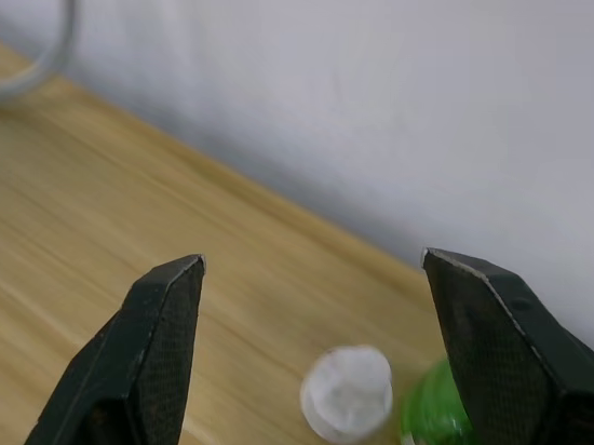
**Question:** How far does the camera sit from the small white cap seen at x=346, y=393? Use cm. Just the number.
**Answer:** 14.0

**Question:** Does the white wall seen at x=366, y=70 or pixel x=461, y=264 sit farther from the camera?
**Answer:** white wall seen at x=366, y=70

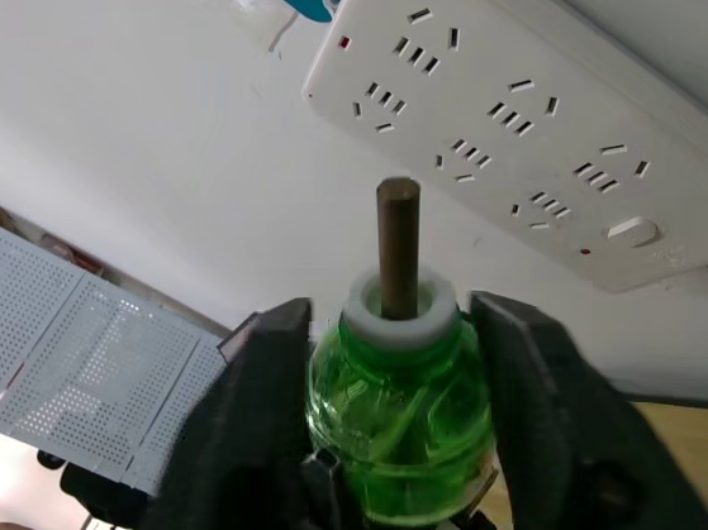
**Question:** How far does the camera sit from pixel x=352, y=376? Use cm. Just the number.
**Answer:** 9.6

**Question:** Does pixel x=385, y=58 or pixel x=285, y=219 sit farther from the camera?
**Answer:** pixel x=285, y=219

